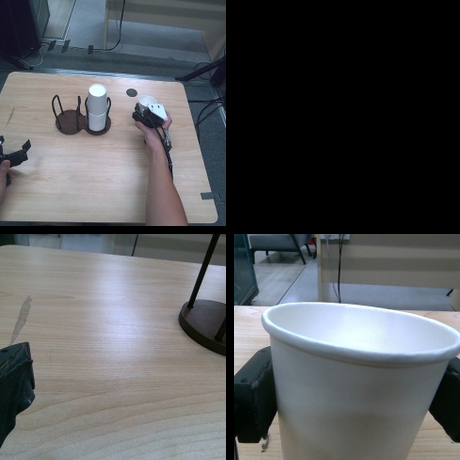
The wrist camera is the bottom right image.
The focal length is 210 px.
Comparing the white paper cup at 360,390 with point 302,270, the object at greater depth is point 302,270.
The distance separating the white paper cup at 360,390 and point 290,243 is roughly 10.4 feet.
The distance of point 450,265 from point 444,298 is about 2.9 feet.
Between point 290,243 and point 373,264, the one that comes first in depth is point 373,264.
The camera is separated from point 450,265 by 4.3 feet.
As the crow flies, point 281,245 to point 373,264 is 6.5 feet.
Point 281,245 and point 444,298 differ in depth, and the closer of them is point 444,298.
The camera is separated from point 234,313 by 0.9 feet.
